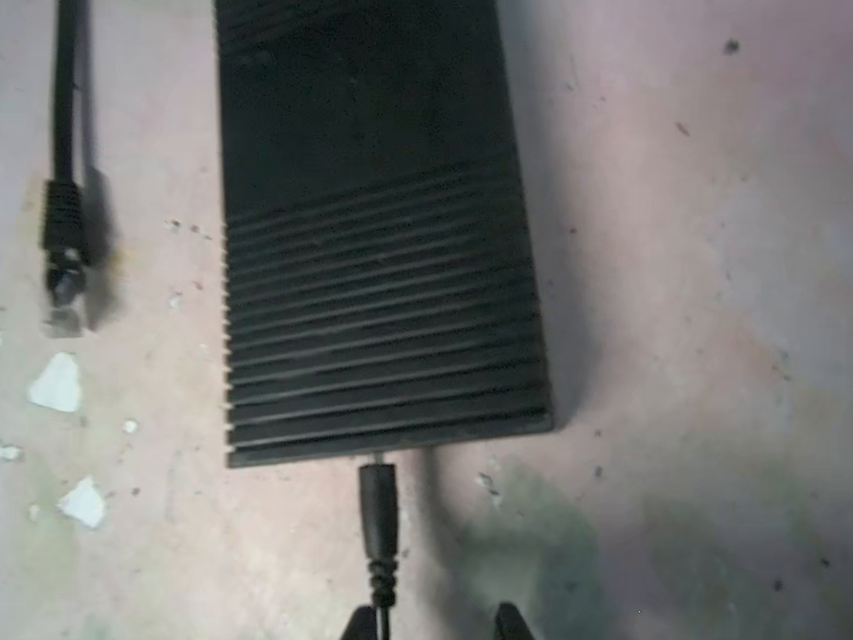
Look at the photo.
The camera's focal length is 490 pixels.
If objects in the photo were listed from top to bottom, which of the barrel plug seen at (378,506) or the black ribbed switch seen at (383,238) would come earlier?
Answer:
the black ribbed switch
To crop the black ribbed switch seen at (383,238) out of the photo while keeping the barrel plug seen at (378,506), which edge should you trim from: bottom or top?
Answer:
top
